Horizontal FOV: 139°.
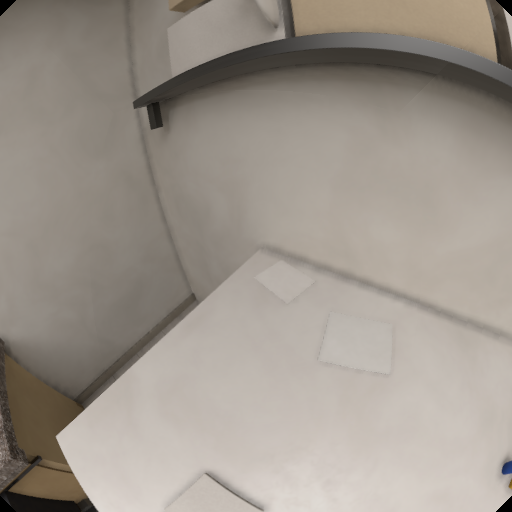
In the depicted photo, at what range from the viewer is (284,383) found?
471 mm

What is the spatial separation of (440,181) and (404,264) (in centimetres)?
29.5

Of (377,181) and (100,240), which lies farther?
(100,240)

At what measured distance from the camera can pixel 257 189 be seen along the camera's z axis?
78.1cm

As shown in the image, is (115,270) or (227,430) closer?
(227,430)

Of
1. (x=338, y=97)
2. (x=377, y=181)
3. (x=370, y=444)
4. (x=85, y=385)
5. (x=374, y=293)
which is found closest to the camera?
(x=370, y=444)

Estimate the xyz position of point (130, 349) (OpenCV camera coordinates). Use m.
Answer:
(-1.004, 0.748, 1.369)

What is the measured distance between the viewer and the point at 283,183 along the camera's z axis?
0.699 m

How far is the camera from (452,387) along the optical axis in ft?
1.094

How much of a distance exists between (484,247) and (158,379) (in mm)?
1026

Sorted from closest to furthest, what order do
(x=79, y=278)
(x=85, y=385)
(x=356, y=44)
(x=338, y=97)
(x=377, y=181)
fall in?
1. (x=356, y=44)
2. (x=338, y=97)
3. (x=377, y=181)
4. (x=79, y=278)
5. (x=85, y=385)

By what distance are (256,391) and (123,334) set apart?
4.383ft

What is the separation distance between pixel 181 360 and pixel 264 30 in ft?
2.959

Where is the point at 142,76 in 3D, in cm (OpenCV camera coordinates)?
(-62.1, -98.2, 73.8)

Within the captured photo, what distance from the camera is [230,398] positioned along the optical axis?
448 mm

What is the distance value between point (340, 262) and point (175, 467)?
81.9 centimetres

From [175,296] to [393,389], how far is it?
1.650 meters

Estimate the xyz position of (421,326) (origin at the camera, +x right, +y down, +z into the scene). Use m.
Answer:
(0.552, 0.235, 0.525)

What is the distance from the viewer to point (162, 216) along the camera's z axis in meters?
1.352

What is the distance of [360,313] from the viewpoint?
615 mm

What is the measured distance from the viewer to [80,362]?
1.001 meters

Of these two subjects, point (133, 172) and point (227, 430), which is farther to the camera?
point (133, 172)

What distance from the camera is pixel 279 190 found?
72.6 centimetres
